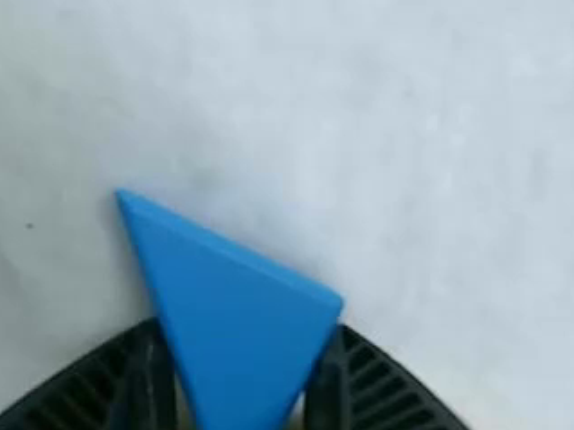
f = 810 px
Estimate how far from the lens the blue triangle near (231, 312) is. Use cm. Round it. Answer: 11 centimetres
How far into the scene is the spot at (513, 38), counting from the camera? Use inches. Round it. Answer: 4 inches
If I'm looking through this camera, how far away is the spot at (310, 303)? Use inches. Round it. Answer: 4 inches
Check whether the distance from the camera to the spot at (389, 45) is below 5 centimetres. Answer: no
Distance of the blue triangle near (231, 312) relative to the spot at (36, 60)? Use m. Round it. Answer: 0.04 metres
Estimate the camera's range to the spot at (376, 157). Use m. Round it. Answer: 0.11 metres
